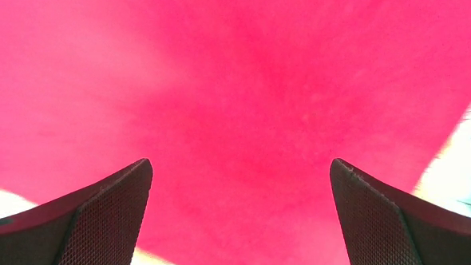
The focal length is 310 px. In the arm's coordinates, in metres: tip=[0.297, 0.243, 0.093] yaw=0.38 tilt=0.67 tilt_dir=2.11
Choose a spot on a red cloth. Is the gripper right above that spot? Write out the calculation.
Red cloth: at (239, 58)
Going straight down, the gripper lands at: (255, 129)
Offset right in the picture: about -0.011 m
Offset up in the picture: about 0.051 m
Picture right, in the arm's axes = (cos(yaw), sin(yaw)) = (cos(0.38), sin(0.38)) = (0.929, 0.371)
Picture up, in the arm's axes = (-sin(yaw), cos(yaw)) = (-0.371, 0.929)
Move = offset right * picture right + offset up * picture up = -0.011 * (0.929, 0.371) + 0.051 * (-0.371, 0.929) = (-0.029, 0.043) m
Goal = tip + move = (0.297, 0.243) + (-0.029, 0.043) = (0.268, 0.286) m
Distance to move = sqrt((-0.029)^2 + 0.043^2) = 0.052 m
Lined up (within 0.02 m)? 0.052 >= 0.02, so no
